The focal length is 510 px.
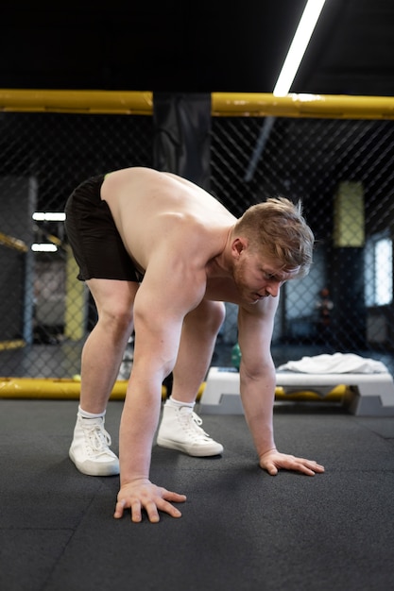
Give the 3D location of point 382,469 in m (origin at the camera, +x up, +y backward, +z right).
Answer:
(-0.47, -1.35, 0.49)

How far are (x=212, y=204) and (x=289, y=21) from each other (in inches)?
128

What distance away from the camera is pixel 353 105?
2.51 metres

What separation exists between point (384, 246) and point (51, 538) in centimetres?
612

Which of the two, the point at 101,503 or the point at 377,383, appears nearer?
the point at 101,503

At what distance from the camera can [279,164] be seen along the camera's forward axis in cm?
684

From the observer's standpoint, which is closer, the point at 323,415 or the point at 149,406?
the point at 149,406

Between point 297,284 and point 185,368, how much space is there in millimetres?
5755

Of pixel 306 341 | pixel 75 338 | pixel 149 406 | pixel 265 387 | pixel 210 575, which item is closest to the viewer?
pixel 210 575

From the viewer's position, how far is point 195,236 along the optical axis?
110cm

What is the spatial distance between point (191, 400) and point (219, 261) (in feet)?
1.90

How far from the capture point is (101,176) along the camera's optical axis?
1.49m

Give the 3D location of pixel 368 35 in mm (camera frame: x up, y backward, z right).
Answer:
(2022, -3926, 1336)

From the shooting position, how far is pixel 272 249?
41.4 inches

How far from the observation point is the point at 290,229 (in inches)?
41.4

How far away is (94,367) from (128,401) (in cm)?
32

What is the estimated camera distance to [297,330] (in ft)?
25.6

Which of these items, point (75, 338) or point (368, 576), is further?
point (75, 338)

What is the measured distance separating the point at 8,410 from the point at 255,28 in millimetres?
3345

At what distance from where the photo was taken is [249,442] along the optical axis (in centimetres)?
166

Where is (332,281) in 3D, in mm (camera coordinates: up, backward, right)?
(198, -7305, 1953)

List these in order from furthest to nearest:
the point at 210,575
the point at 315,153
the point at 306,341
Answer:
the point at 306,341 > the point at 315,153 > the point at 210,575

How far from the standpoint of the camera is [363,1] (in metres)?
3.52
